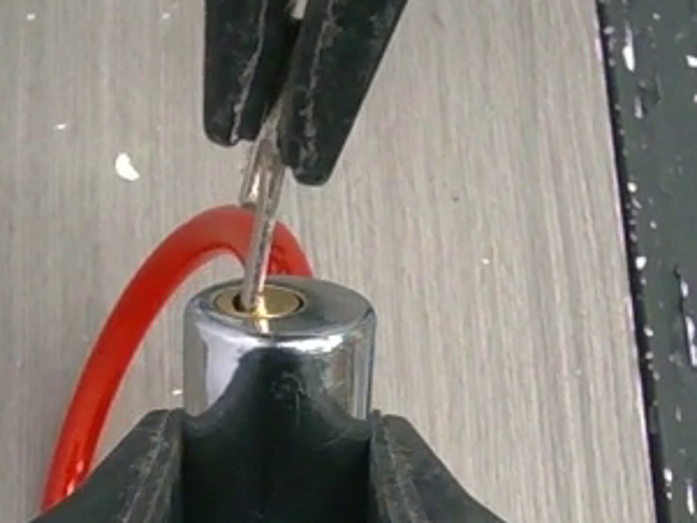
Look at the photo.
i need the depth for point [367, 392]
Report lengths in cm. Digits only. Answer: 13
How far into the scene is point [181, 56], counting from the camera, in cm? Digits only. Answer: 37
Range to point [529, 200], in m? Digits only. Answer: 0.39
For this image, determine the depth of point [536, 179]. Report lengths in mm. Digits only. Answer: 395
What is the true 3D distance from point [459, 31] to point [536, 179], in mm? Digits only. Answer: 67
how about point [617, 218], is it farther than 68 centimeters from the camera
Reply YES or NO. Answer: NO
